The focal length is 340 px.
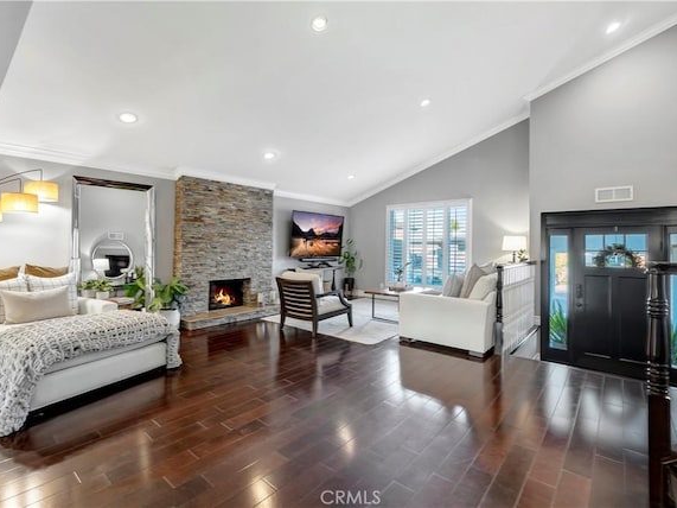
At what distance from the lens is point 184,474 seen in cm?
193

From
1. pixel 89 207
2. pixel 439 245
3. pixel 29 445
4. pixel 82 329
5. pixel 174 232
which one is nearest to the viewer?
pixel 29 445

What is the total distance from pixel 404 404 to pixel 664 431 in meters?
1.58

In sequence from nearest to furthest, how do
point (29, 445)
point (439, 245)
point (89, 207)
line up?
1. point (29, 445)
2. point (89, 207)
3. point (439, 245)

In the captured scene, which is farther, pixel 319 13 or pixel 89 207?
pixel 89 207

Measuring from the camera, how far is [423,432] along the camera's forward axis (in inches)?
95.3

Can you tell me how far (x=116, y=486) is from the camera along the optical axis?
1.81m

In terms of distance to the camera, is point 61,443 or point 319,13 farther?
point 319,13

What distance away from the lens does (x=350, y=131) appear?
5414mm

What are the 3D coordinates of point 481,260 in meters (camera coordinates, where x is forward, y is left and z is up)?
(7.00, -2.93, -0.13)

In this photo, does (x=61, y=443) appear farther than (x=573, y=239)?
No

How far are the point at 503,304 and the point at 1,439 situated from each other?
15.6 ft

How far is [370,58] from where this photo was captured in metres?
3.89

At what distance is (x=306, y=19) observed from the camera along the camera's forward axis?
3206mm

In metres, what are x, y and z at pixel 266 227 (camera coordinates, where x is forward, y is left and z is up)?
(6.73, 1.47, 0.54)

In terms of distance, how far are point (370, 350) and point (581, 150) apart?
13.1 ft

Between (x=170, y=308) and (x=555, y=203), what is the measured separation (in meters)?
5.87

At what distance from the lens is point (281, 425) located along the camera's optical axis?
248cm

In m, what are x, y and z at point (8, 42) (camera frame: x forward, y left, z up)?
(1.90, 1.92, 1.23)

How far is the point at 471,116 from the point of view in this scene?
19.4 ft

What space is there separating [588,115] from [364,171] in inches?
151

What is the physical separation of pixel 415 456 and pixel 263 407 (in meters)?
1.25

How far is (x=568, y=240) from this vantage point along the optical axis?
462 centimetres
